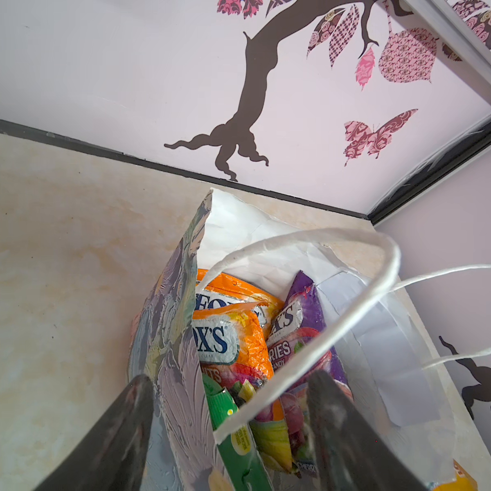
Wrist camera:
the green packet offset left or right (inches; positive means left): -0.3
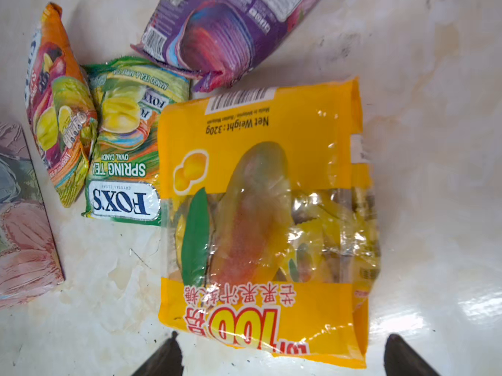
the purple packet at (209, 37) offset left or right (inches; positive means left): +1.7
